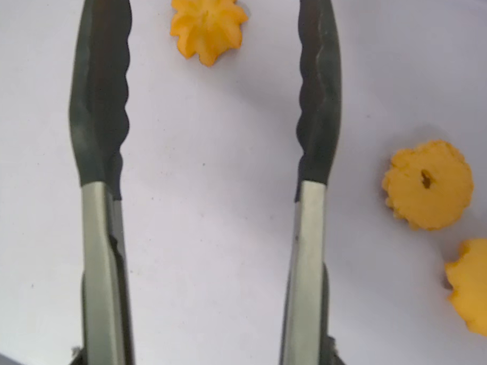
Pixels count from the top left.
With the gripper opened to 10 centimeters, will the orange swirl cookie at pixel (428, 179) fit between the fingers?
Yep.
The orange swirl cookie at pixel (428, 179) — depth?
The depth is 7.1 inches.
